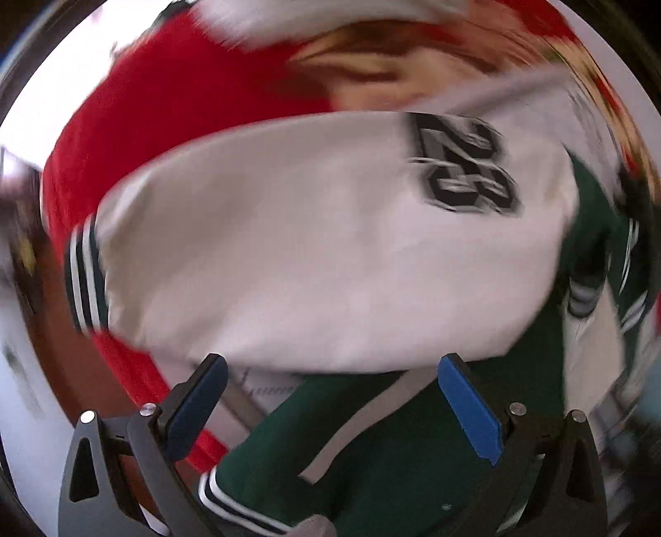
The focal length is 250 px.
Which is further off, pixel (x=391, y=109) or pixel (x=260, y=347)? pixel (x=391, y=109)
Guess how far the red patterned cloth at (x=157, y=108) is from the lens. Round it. about 16 cm
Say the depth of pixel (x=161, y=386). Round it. about 18 cm
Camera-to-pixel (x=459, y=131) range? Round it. about 18 cm
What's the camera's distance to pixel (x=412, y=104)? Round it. about 19 cm
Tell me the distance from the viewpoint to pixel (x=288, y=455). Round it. about 12 cm
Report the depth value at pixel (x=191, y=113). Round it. about 17 cm
